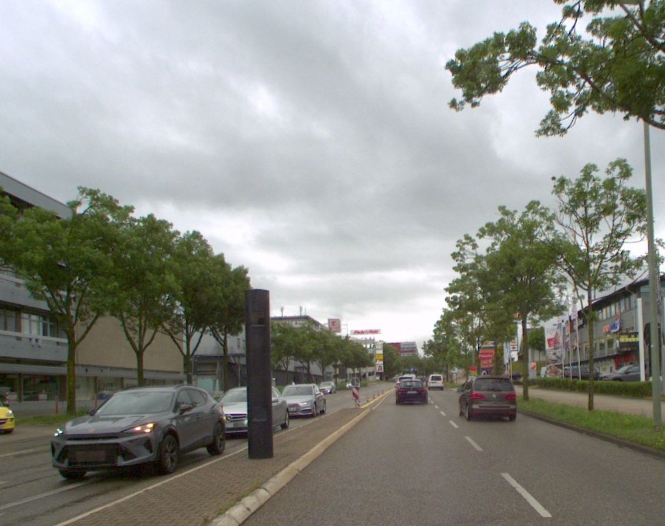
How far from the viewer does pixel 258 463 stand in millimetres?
9886

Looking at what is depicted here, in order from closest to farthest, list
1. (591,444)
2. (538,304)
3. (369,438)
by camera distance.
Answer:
1. (591,444)
2. (369,438)
3. (538,304)

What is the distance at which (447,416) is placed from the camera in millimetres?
23015

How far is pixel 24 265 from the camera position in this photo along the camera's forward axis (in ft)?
87.2

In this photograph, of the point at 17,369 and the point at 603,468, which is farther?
the point at 17,369

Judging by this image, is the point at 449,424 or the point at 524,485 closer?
the point at 524,485

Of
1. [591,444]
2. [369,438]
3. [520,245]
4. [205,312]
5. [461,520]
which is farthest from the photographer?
[205,312]

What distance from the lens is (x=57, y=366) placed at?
173 ft

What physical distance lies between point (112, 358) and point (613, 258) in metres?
52.8

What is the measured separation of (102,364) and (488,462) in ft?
180

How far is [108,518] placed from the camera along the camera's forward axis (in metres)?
6.15

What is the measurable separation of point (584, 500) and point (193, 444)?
7415 millimetres

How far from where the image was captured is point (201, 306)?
41382mm

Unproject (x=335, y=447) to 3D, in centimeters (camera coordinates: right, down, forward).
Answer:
(11, 402, 1299)

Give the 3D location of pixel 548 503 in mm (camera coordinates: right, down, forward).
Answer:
(2580, 2790, 6583)

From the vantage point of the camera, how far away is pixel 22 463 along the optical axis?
13349 millimetres

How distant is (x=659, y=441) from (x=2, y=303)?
46798mm

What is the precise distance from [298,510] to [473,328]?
4439 centimetres

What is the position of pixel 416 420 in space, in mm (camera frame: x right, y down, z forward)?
(3016, 5470, 20492)

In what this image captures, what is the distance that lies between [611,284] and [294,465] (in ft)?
45.6

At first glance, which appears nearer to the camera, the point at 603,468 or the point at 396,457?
the point at 603,468

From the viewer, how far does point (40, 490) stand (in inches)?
359

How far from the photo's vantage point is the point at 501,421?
1966 centimetres
